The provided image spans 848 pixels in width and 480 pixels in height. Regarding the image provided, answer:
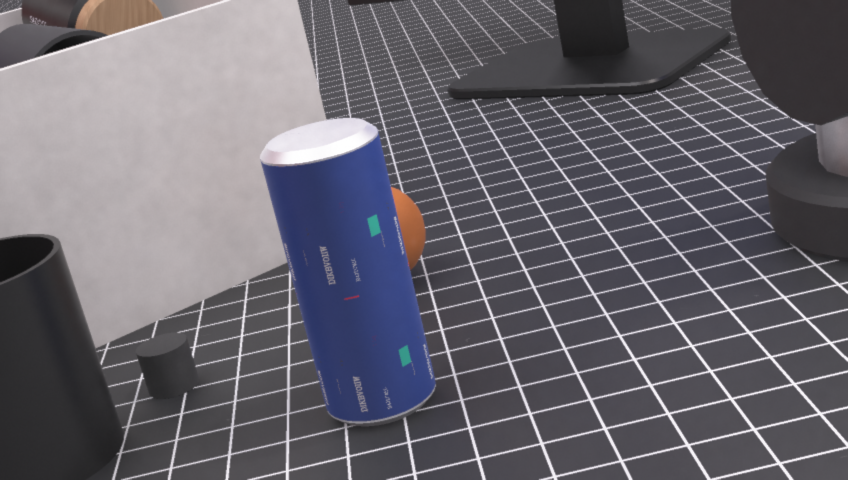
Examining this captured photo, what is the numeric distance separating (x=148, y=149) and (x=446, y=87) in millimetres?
479

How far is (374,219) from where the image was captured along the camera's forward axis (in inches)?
20.88

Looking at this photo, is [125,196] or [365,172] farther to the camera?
[125,196]

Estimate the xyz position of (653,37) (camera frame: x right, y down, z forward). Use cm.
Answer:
(21.1, -18.6, 112.6)

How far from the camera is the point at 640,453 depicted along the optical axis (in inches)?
19.42

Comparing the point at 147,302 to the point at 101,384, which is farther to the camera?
the point at 147,302

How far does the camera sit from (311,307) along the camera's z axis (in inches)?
21.42

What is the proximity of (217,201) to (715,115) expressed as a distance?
375mm

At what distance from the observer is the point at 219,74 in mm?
743

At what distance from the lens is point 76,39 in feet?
2.605

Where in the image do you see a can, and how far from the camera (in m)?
(349, 269), 0.531 m

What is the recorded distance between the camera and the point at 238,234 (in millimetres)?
768

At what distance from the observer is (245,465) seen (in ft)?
1.811

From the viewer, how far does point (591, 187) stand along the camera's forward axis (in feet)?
2.644

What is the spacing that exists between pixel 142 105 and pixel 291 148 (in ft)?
0.738

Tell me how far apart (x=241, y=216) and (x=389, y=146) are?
0.848ft

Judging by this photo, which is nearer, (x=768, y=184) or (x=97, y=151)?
(x=768, y=184)

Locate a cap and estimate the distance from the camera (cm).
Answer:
(167, 365), 63.0 cm

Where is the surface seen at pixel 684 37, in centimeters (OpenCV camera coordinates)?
(23.4, -18.2, 110.1)
